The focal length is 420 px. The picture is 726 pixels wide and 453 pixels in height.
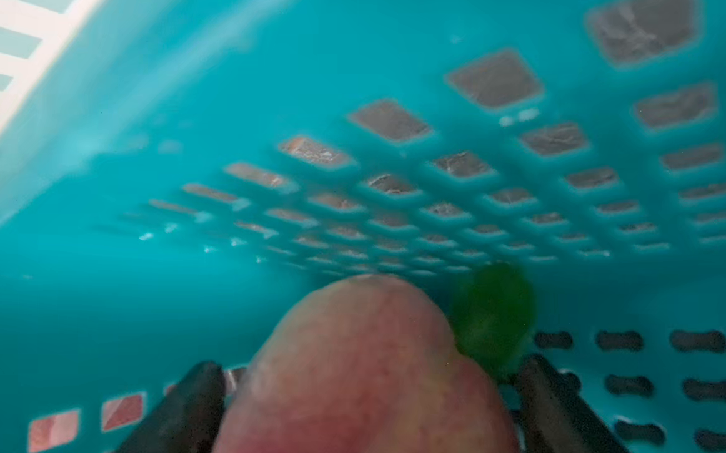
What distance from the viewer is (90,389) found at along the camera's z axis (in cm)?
10.8

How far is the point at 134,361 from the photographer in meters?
0.113

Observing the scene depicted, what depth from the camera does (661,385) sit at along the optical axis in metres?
0.099

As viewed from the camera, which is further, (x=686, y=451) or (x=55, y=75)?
(x=686, y=451)

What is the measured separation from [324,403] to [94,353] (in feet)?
0.211

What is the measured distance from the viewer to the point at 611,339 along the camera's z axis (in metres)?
0.105

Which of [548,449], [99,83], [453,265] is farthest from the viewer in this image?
[453,265]

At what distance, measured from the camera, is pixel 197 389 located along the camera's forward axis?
8.8 centimetres

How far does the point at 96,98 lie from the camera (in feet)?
0.141

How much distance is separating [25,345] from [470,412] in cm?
9.9

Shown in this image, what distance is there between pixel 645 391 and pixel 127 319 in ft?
0.412

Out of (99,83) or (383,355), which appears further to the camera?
(383,355)

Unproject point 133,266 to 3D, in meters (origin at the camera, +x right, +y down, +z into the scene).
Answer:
(-0.057, 0.008, 0.107)

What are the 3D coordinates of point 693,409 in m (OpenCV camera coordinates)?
(0.071, 0.036, 0.096)

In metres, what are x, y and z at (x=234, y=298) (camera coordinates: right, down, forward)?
(-0.036, 0.018, 0.124)

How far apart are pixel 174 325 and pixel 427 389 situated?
0.232ft

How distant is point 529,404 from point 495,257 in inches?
1.09

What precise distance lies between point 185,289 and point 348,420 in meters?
0.060

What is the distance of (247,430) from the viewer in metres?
0.083

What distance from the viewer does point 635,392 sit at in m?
0.103

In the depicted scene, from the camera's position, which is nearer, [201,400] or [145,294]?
[201,400]

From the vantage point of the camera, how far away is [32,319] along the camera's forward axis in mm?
102

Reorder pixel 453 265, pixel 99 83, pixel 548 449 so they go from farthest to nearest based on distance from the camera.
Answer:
pixel 453 265, pixel 548 449, pixel 99 83
